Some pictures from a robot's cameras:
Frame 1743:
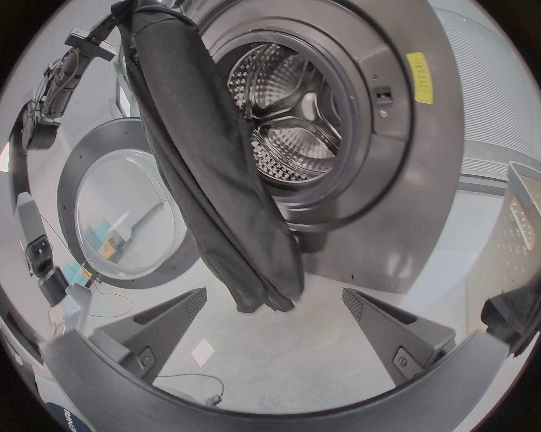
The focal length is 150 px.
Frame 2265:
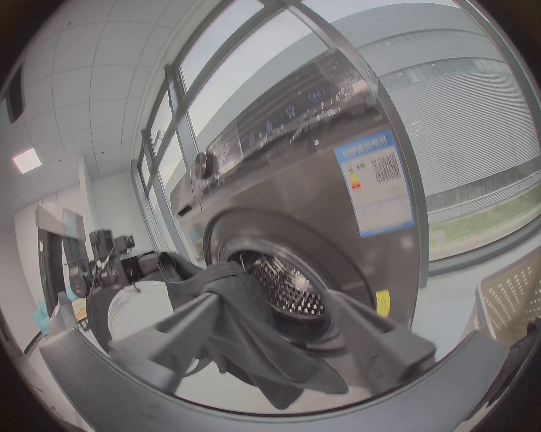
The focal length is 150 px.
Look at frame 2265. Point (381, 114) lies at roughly eleven centimetres from the camera.
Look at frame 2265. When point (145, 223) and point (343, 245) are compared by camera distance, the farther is point (145, 223).
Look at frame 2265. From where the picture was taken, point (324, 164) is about sixteen centimetres away.
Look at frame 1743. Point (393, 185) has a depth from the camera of sixteen centimetres.
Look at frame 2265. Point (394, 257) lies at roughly fifteen centimetres from the camera.
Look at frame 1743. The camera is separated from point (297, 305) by forty-three centimetres.
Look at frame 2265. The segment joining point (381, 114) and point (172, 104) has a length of two hundred five centimetres.
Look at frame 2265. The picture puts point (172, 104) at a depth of one hundred twenty-three centimetres.
